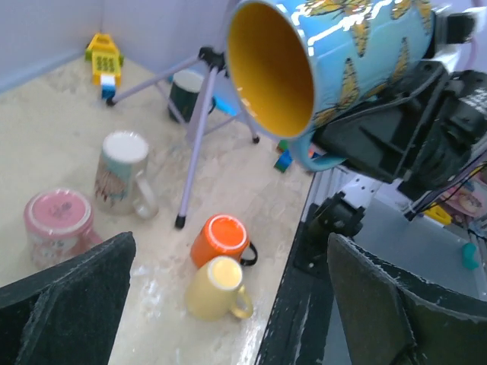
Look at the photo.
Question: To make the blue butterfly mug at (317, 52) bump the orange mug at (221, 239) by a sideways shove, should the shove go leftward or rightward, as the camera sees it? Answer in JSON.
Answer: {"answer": "leftward"}

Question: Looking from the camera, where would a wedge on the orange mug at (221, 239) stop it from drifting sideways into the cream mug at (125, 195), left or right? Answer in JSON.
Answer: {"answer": "left"}

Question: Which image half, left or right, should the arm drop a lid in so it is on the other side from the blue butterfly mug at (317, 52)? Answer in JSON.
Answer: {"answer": "left"}

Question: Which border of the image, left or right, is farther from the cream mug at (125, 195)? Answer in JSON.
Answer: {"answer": "right"}

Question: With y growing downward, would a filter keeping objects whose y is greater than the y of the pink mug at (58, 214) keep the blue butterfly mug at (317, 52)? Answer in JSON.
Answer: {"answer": "no"}

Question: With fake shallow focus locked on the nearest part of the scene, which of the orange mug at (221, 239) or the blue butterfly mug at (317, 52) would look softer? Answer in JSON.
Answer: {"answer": "the orange mug"}

